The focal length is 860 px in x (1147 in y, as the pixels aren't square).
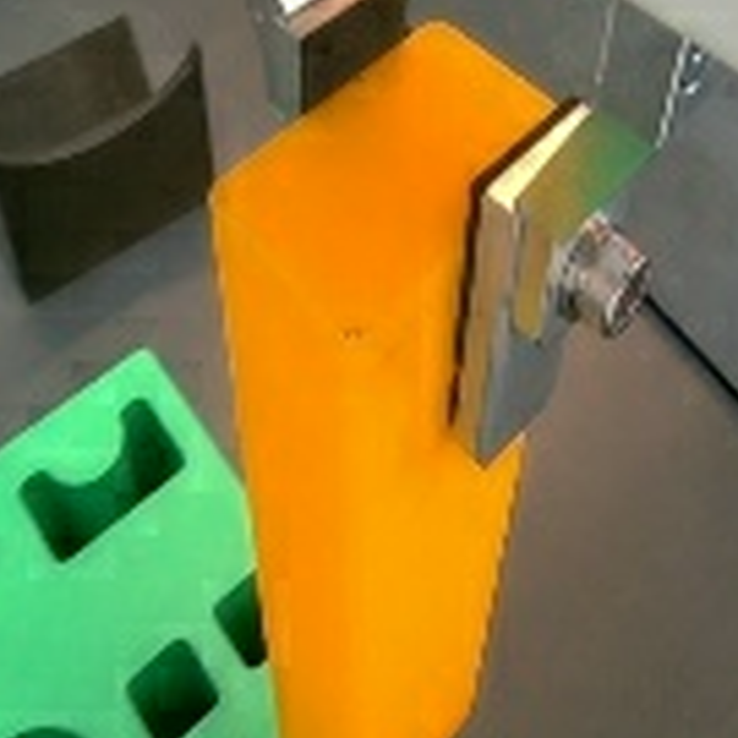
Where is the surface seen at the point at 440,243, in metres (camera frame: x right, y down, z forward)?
(0.010, -0.013, 0.121)

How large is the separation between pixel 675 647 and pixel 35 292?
1.165 feet

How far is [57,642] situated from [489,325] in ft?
0.82

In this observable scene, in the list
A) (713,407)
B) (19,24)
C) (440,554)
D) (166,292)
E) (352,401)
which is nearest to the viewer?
(352,401)

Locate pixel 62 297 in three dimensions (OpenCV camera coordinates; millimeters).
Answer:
(-169, -29, 475)

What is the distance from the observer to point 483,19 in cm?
56.7

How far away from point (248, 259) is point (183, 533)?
234 millimetres

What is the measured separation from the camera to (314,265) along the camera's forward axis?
11.7cm

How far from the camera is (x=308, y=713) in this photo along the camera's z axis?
0.627 feet

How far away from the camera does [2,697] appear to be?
11.93 inches

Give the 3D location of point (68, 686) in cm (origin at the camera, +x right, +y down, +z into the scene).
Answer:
(-11.1, 8.8, 30.7)

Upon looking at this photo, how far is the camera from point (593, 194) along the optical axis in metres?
0.11

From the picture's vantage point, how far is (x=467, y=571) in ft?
0.58

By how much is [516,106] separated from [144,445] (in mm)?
287

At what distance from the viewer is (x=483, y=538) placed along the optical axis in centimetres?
17.5

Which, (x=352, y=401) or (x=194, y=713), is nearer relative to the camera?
(x=352, y=401)

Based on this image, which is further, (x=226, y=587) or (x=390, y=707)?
(x=226, y=587)

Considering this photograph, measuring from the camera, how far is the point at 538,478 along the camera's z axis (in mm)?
422

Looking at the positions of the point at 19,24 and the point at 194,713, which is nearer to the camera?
the point at 194,713

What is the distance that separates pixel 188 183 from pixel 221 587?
0.23m

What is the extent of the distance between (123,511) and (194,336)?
109 mm

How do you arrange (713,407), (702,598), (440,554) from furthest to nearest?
1. (713,407)
2. (702,598)
3. (440,554)

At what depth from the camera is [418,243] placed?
121mm
